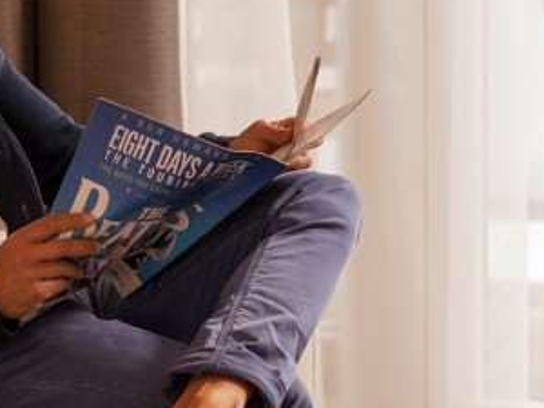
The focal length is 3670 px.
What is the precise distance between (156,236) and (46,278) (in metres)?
0.34

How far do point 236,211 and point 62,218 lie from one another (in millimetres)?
666

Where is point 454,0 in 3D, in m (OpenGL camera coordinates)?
(0.30, 0.33, -6.01)

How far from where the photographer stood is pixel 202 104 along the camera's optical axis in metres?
6.29

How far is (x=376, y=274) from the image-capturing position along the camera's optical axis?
6222 mm

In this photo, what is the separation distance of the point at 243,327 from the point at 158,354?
27cm

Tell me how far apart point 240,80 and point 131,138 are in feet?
6.08

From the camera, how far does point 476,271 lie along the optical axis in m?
6.10

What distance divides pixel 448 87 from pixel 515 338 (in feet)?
1.41

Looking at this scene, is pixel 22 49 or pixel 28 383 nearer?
pixel 28 383

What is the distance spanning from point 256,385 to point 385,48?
1883 mm

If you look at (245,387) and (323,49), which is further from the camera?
(323,49)

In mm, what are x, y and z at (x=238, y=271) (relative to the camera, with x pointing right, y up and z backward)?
(-42, -85, -4635)

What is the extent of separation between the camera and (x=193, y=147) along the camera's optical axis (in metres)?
4.43

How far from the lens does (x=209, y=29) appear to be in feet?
20.5

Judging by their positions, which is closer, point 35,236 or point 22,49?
point 35,236

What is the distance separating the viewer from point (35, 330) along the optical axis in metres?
4.63

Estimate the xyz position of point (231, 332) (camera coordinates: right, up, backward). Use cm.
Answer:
(-5, -15, -436)

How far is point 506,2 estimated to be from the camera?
19.6 ft

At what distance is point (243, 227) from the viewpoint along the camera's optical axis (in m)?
4.91

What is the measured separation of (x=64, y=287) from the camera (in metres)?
4.38
